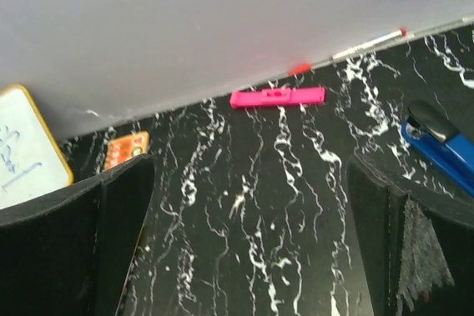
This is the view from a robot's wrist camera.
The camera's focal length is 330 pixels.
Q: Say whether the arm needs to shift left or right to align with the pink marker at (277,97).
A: right
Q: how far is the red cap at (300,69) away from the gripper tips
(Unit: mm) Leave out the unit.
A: 442
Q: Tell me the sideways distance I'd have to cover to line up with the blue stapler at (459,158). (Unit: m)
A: right 0.219
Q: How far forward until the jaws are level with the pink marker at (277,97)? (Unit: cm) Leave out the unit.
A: 29.2
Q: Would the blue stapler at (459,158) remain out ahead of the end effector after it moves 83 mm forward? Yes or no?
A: Yes.
